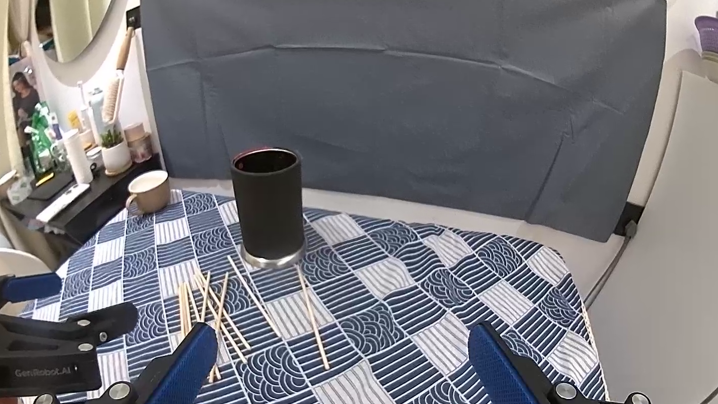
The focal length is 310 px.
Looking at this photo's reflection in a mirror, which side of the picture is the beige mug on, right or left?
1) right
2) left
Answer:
1) right
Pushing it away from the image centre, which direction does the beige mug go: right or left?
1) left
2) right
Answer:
1) left
